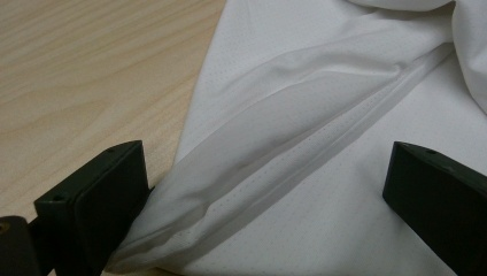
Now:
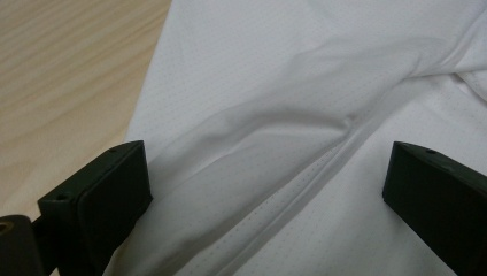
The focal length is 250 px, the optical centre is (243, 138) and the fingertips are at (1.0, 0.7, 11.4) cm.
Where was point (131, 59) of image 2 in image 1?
[194, 23]
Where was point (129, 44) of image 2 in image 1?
[192, 11]
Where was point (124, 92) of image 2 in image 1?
[189, 50]
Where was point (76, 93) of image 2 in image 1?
[144, 48]
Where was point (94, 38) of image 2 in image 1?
[160, 5]
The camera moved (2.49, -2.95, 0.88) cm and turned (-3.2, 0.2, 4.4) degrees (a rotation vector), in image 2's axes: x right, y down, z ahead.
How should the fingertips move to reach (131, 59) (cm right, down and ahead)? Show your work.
Match in image 1: (194, 23)
Lens distortion: small
Without the rotation = (194, 23) rotated by (3.2, -0.2, -4.4) degrees = (182, 10)
Disparity in x = 182 - 131 = 51 px
Pixels from centre = 182 - 243 = -61 px
Depth = (focal length * move right - pixels from centre * move ahead) / disparity = (250 * 2.49 - (-61) * 0.88) / 51 = (622.5 - (-53.68)) / 51 = 676.18 / 51 = 13.3 cm
Right of the camera = (x - centre x) * depth / focal length = (131 - 243) * 13.3 / 250 = -6.0 cm
Down from the camera = (y - centre y) * depth / focal length = (59 - 138) * 13.3 / 250 = -4.2 cm
From the fingertips = (right, down, depth) - fingertips = (-6.0, -4.2, 13.3) - (1.0, 0.7, 11.4) = (-7.0, -4.9, 1.9) cm
Would the fingertips close on that exact spot? no
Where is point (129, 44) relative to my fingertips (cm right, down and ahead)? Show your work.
Match in image 1: (192, 11)
Lens distortion: small
Without the rotation = (192, 11) rotated by (3.2, -0.2, -4.4) degrees = (179, -3)
Disparity in x = 179 - 129 = 50 px
Pixels from centre = 179 - 243 = -64 px
Depth = (focal length * move right - pixels from centre * move ahead) / disparity = (250 * 2.49 - (-64) * 0.88) / 50 = (622.5 - (-56.32)) / 50 = 678.82 / 50 = 13.6 cm
Right of the camera = (x - centre x) * depth / focal length = (129 - 243) * 13.6 / 250 = -6.2 cm
Down from the camera = (y - centre y) * depth / focal length = (44 - 138) * 13.6 / 250 = -5.1 cm
From the fingertips = (right, down, depth) - fingertips = (-6.2, -5.1, 13.6) - (1.0, 0.7, 11.4) = (-7.2, -5.8, 2.2) cm
Would the fingertips close on that exact spot? no
